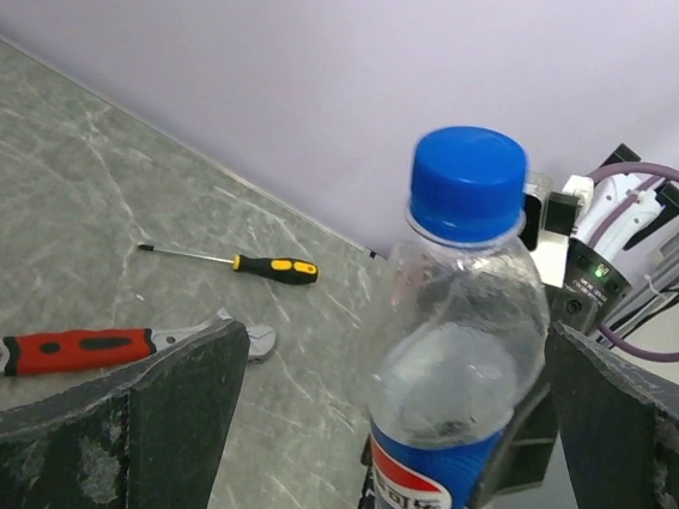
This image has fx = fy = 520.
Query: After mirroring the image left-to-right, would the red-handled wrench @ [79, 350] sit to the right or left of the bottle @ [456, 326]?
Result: right
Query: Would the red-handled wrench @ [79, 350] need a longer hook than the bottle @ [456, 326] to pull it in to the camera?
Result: yes
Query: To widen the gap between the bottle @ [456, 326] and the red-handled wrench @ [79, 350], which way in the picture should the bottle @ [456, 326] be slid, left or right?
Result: right
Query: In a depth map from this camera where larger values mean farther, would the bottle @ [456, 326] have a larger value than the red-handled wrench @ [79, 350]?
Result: no
